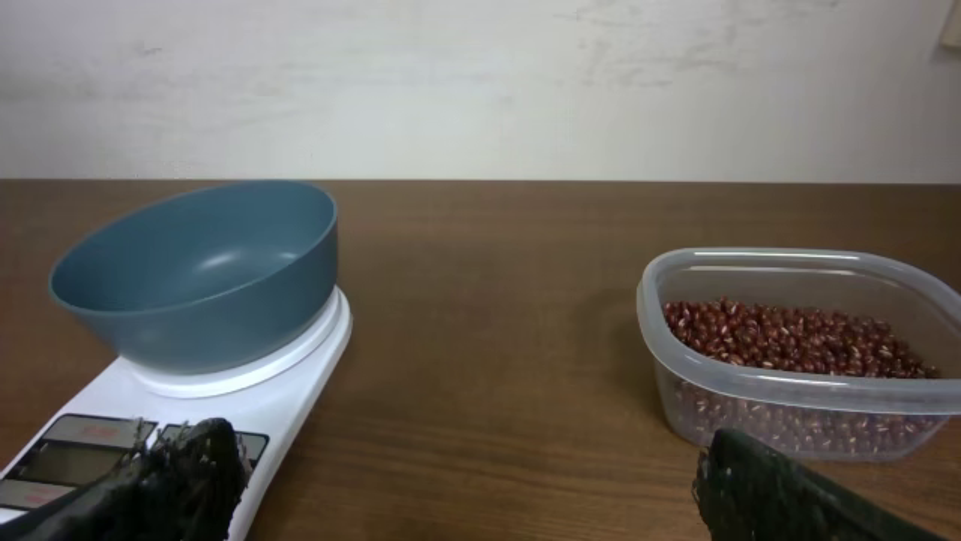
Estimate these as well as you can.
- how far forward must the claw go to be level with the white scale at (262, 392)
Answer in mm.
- 166 mm
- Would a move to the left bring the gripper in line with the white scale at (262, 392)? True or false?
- true
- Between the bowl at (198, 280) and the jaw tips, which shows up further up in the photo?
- the bowl at (198, 280)
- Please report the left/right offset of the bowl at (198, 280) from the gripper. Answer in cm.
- left: 21.2 cm
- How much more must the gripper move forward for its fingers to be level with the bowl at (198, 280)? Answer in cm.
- 25.7 cm
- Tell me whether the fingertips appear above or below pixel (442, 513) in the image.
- above
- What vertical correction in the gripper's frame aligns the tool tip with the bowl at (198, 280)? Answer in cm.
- down: 8.9 cm
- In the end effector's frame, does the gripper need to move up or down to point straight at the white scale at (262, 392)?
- down
